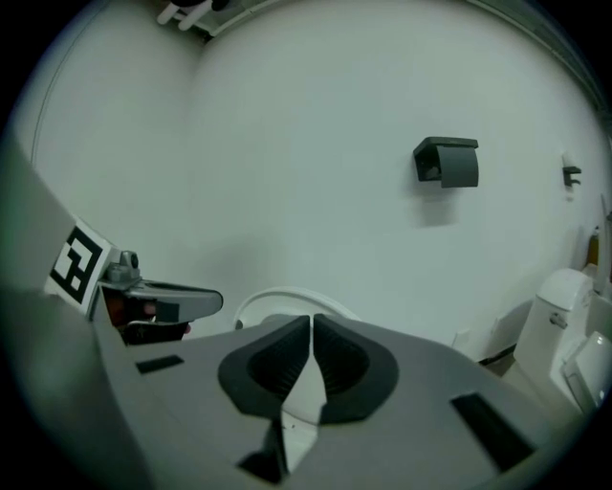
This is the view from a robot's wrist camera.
Please report the distance between the lens and the point at 304,209. Use cm.
Answer:
Maybe 48.0 centimetres.
Report the depth value at the point at 360,216. Use cm.
Answer:
Roughly 43.7 centimetres from the viewpoint.
Estimate the distance from the camera to the point at 225,184. Use cm.
Answer:
Estimated at 54.9 centimetres.
Distance of the point at 275,295 from the lens? Use cm.
Answer:
The depth is 23.8 centimetres.
How far is the point at 255,189 from where the picture was taken? Use cm.
Answer:
Somewhere near 51.4 centimetres.
Please tell me the depth of the point at 316,234 as seen from the camera. Use cm.
Answer:
Roughly 48.5 centimetres from the viewpoint.
What is the Euclidean distance between the point at 225,184 and the point at 360,216? Use cm.
Answer:
About 56.3 centimetres.
